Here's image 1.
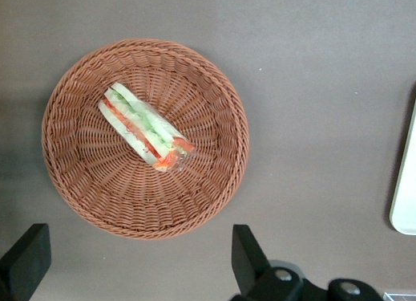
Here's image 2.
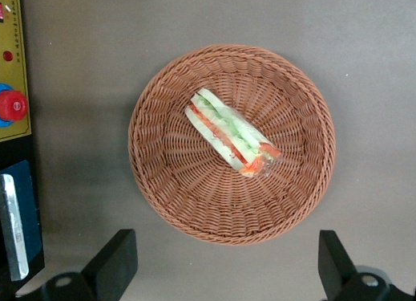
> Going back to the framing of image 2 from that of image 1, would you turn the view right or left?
left
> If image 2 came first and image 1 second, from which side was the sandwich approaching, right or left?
right
